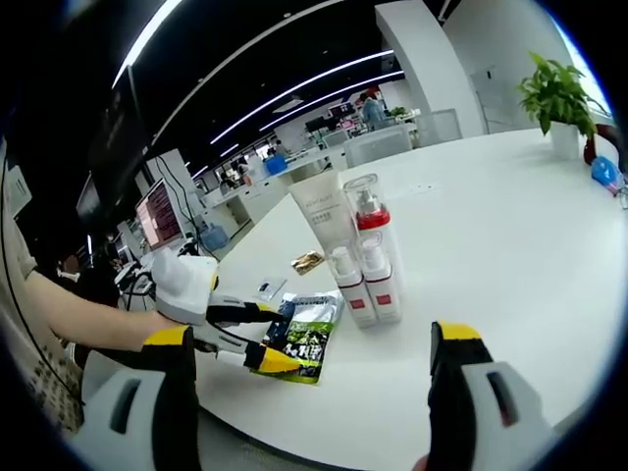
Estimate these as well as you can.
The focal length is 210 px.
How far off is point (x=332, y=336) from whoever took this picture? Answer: 25 cm
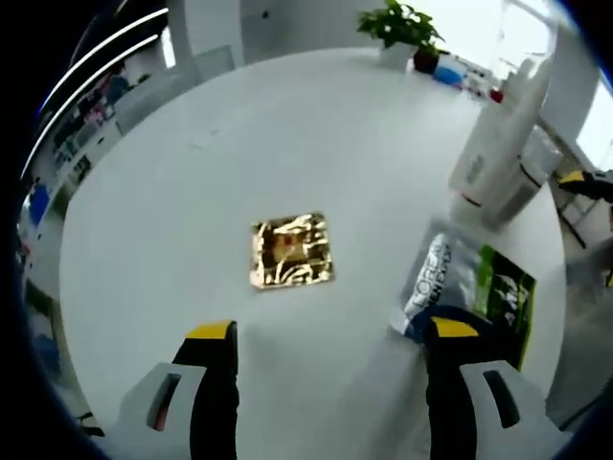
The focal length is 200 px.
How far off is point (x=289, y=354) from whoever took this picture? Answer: 12 cm
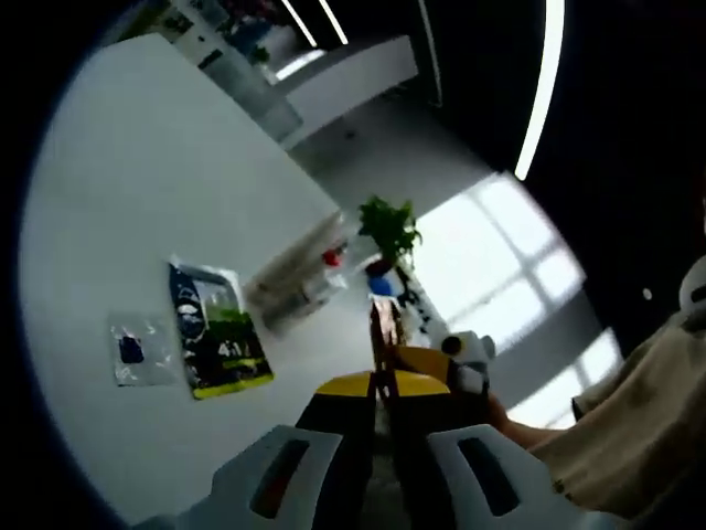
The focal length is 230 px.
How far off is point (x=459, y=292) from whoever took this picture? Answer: 236 cm
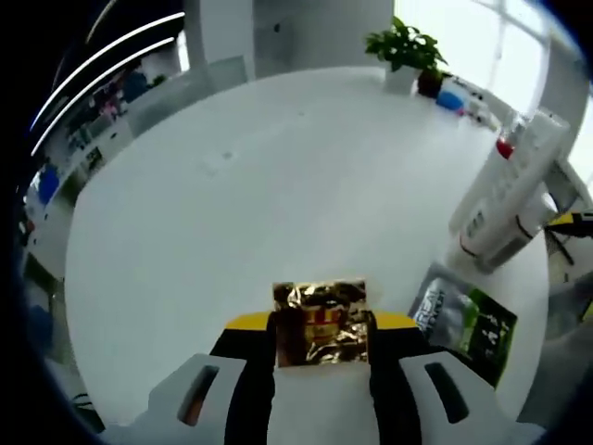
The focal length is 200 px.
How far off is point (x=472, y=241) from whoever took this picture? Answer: 14 cm
